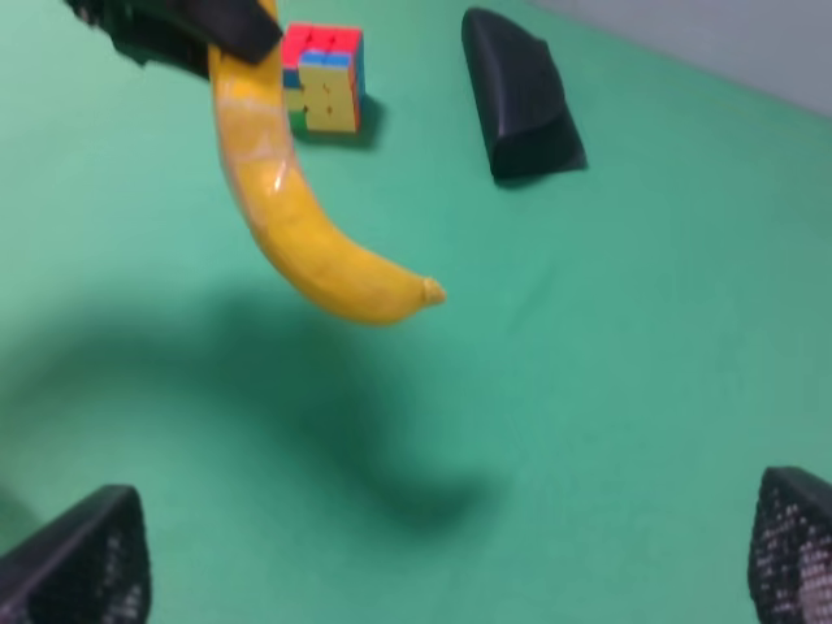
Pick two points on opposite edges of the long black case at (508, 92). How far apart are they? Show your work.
Actual span ≈ 6.5 cm
Edge pixels: (474, 100), (561, 80)
Apparent span = sqrt((561 - 474)^2 + (100 - 80)^2) = 89 px
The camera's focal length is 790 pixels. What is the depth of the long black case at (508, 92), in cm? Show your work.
Distance = focal length * actual span / apparent span = 790 * 6.5 / 89 = 57.7 cm
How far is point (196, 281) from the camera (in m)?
0.505
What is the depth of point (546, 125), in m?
0.556
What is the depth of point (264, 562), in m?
0.384
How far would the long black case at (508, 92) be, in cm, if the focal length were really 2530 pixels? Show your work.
Distance = focal length * actual span / apparent span = 2530 * 6.5 / 89 = 184.8 cm
